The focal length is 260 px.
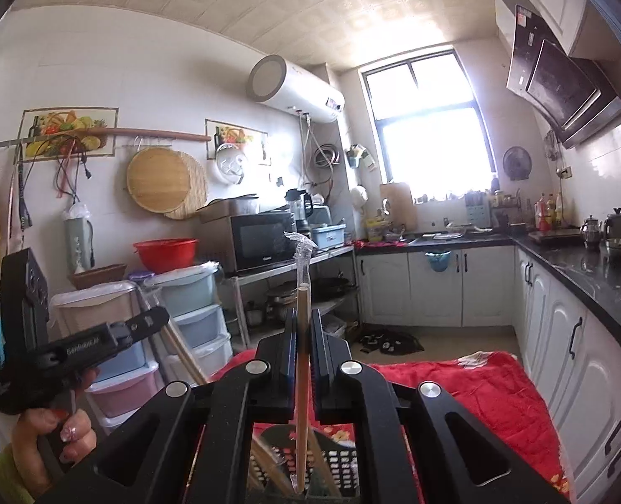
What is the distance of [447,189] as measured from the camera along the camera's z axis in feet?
6.757

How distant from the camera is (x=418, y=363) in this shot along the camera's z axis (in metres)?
0.561

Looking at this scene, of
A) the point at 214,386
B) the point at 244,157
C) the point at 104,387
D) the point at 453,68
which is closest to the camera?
the point at 214,386

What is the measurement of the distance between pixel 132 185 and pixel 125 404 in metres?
0.968

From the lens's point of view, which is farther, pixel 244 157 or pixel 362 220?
pixel 362 220

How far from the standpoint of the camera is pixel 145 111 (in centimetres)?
103.9

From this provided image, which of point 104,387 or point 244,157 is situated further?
point 244,157

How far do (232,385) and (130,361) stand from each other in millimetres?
973

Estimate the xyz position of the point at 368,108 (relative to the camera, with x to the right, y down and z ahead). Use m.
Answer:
(0.605, -1.476, 2.303)

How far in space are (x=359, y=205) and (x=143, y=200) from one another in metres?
1.804

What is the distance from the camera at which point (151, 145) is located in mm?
1086

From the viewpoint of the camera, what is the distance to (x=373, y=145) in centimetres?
233.1

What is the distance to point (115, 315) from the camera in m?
0.689

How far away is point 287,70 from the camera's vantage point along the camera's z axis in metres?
1.426

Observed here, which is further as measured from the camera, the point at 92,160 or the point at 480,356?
the point at 92,160

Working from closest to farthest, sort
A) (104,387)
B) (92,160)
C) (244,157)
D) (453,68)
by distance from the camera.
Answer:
(104,387)
(92,160)
(244,157)
(453,68)

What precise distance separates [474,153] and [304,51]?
6.024ft

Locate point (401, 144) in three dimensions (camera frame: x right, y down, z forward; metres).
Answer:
(0.904, -1.058, 2.261)

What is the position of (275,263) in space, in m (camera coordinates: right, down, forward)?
(-0.182, 0.061, 1.321)

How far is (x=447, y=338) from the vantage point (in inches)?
64.85

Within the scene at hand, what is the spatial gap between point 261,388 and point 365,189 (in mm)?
2484

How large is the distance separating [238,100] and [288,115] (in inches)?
21.55

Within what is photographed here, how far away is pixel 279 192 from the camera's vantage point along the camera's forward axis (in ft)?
6.193
